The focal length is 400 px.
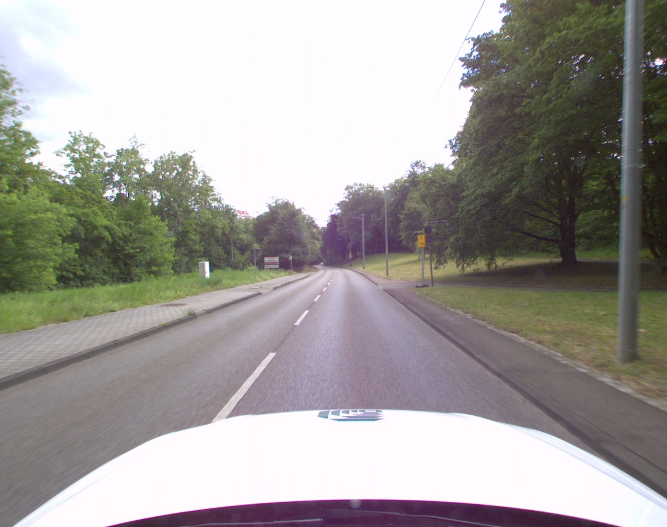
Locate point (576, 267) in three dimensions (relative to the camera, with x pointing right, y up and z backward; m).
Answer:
(13.91, -0.21, -22.10)

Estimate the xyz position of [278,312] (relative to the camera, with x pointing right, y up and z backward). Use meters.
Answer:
(-1.81, -1.57, -13.12)

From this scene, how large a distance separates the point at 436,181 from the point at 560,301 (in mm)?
15168

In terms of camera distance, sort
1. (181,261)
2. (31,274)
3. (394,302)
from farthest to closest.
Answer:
1. (181,261)
2. (31,274)
3. (394,302)

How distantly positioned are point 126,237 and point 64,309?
29.1m

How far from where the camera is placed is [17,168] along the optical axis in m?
26.8

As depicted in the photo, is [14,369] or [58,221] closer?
[14,369]

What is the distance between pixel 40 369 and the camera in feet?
19.9

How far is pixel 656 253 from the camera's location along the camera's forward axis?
579 inches

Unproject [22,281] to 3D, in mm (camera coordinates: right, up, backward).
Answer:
(-17883, -1029, -23324)

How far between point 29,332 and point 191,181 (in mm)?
50667

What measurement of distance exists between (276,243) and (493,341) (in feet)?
237

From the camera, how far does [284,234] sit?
72.3 metres

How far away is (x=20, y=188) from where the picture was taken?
25144mm

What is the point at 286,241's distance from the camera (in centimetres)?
7318

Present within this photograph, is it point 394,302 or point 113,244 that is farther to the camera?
point 113,244

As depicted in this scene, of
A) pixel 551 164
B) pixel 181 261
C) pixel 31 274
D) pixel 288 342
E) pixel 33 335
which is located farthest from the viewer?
pixel 181 261

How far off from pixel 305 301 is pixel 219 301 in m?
3.69

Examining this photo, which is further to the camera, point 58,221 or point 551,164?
point 58,221

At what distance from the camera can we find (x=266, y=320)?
1109cm

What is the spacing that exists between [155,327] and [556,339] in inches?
345

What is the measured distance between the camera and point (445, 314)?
10366 mm

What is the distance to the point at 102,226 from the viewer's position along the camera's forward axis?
3633cm
